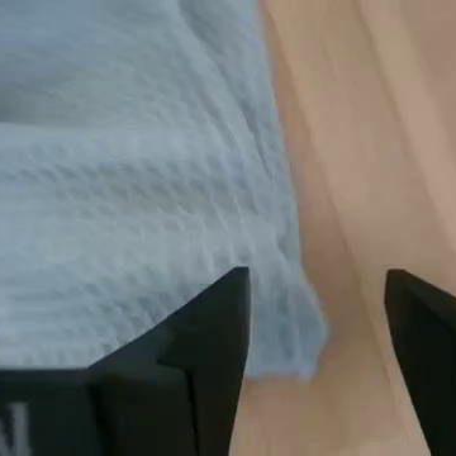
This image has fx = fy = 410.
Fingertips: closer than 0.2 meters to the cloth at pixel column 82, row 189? Yes
